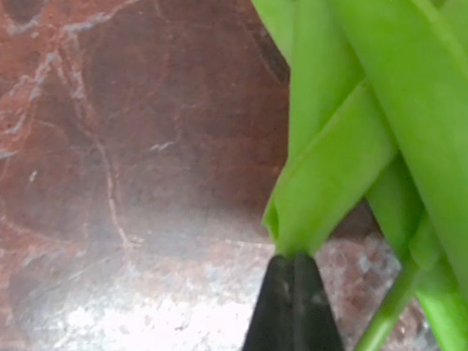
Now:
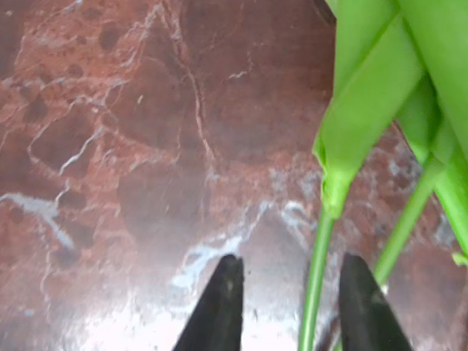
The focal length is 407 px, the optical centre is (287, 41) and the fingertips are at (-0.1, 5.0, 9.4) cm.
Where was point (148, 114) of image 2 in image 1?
[45, 196]
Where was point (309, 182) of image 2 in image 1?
[256, 281]
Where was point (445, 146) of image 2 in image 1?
[428, 251]
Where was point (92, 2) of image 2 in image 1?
out of view
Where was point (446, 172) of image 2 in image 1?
[431, 285]
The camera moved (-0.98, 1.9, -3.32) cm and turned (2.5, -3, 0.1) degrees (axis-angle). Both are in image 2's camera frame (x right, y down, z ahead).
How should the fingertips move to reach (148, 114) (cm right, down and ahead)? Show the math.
Match in image 1: (45, 196)
Lens distortion: small
With the camera's turn undone = (45, 196) rotated by (-2.5, 3, -0.1) degrees = (69, 212)
Disparity in y = 212 - 114 = 98 px
Pixels from centre = 212 - 41 = 171 px
Depth = (focal length * move down - pixels from centre * move ahead) / disparity = (407 * 1.9 - 171 * (-3.32)) / 98 = (773.3 - (-567.72)) / 98 = 1341.02 / 98 = 13.7 cm
Right of the camera: about -4.6 cm
Down from the camera: about 2.3 cm
Offset = (right, down, depth) - fingertips = (-4.6, 2.3, 13.7) - (-0.1, 5.0, 9.4) = (-4.5, -2.7, 4.3) cm
Between the fingers? no
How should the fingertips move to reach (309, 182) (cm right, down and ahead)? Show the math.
Match in image 1: (256, 281)
Lens distortion: small
With the camera's turn undone = (256, 281) rotated by (-2.5, 3, -0.1) degrees = (277, 305)
Disparity in y = 305 - 182 = 123 px
Pixels from centre = 305 - 41 = 264 px
Depth = (focal length * move down - pixels from centre * move ahead) / disparity = (407 * 1.9 - 264 * (-3.32)) / 123 = (773.3 - (-876.48)) / 123 = 1649.78 / 123 = 13.4 cm
Right of the camera: about 0.7 cm
Down from the camera: about 4.4 cm
Offset = (right, down, depth) - fingertips = (0.7, 4.4, 13.4) - (-0.1, 5.0, 9.4) = (0.8, -0.6, 4.0) cm
Between the fingers? no
